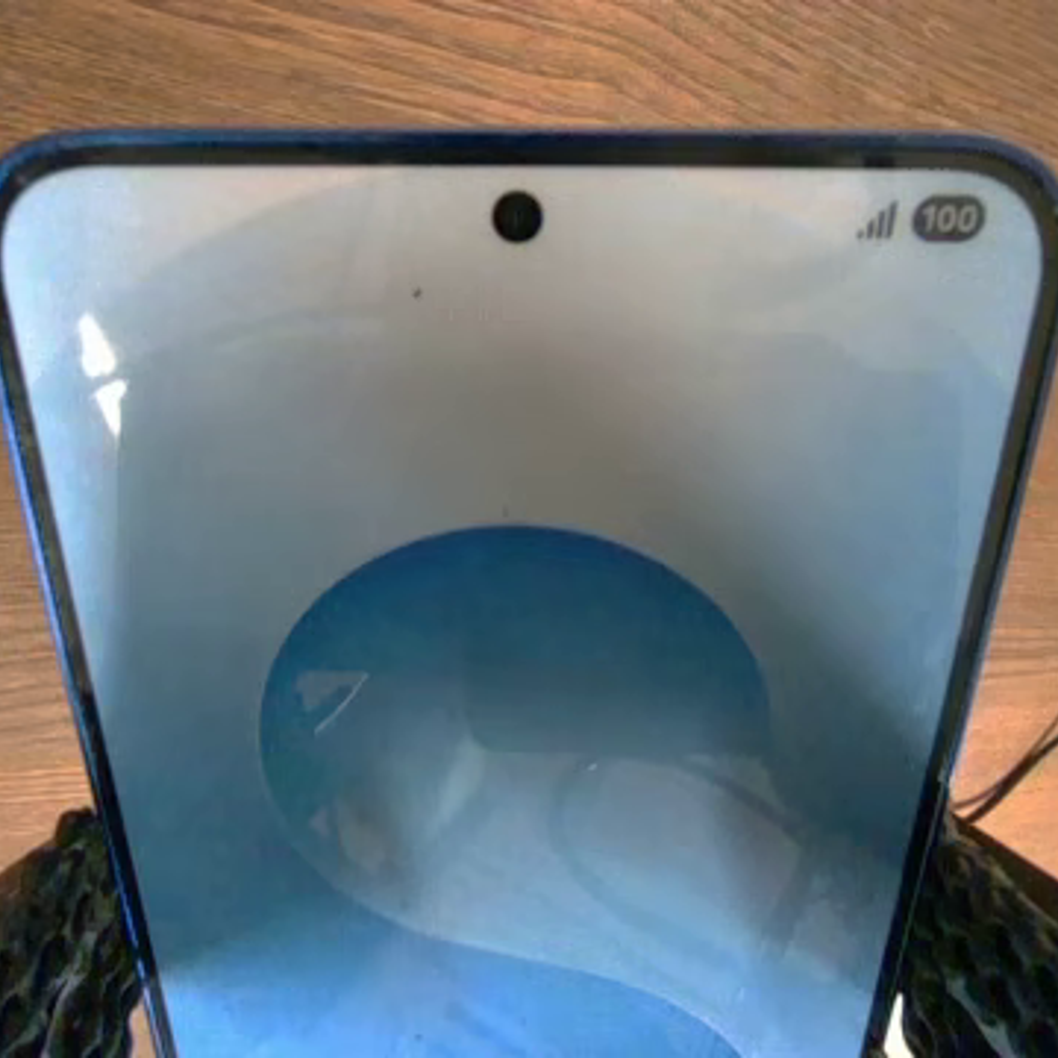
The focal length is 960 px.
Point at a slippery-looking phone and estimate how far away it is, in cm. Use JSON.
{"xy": [521, 424], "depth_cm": 6.5}
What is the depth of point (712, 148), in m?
0.058
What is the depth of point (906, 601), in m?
0.069
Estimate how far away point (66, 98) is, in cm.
18.8
